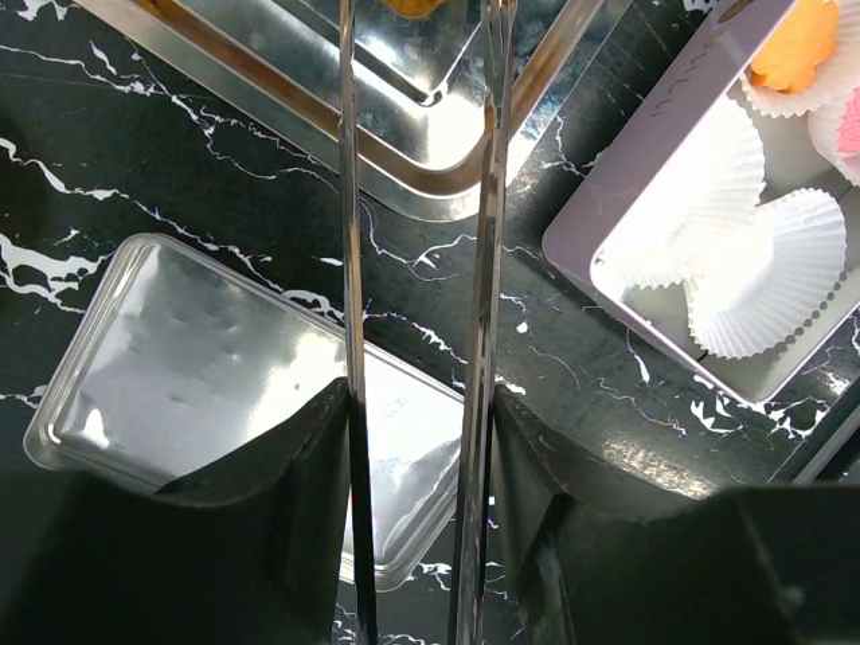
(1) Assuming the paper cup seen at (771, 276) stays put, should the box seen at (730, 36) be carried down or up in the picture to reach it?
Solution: Down.
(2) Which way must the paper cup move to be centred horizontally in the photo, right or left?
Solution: Left.
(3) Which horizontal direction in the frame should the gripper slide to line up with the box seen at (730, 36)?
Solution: Right.
